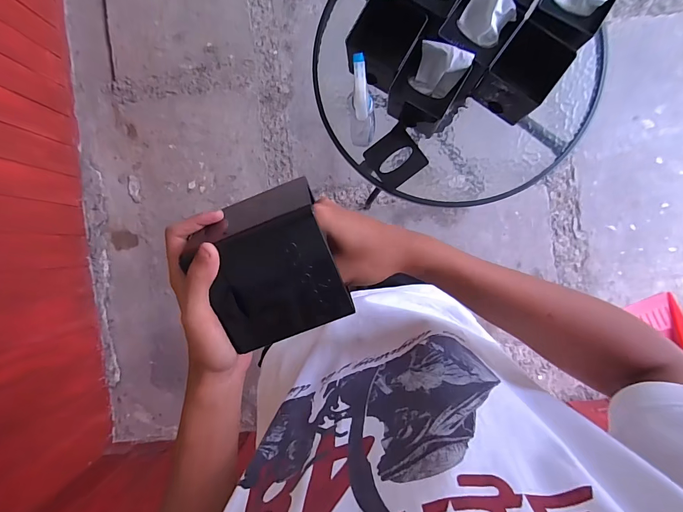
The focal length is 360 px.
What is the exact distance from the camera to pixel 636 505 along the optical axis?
0.638 ft

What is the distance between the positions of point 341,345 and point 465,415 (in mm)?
199

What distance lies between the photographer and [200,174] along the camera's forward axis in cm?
150.4

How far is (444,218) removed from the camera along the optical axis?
56.75 inches

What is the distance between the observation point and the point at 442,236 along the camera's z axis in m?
1.447

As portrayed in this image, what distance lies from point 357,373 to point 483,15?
2.140ft

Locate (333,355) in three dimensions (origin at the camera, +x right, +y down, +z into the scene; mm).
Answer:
(-9, 116, 417)

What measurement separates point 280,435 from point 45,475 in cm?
146.8

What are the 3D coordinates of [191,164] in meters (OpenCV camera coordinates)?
(-0.635, -0.387, 1.510)

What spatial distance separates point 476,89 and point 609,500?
0.718 metres

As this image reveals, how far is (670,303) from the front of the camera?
1.415 m

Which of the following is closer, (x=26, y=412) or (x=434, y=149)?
(x=434, y=149)

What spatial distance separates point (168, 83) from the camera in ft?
4.916

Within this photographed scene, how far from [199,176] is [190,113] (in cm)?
26.7

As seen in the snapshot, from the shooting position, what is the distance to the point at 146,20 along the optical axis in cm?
148.6

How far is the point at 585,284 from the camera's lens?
4.693ft

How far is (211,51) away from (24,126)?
753mm

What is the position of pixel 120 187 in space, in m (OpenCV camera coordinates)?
(-0.943, -0.292, 1.527)

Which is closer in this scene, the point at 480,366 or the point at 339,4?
the point at 480,366

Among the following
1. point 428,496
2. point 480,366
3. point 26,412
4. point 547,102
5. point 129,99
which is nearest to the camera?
point 428,496

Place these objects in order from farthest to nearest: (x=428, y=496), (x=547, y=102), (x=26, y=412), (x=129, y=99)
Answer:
(x=129, y=99) → (x=26, y=412) → (x=547, y=102) → (x=428, y=496)

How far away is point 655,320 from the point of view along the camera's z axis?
56.75 inches

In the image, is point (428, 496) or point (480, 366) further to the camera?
point (480, 366)
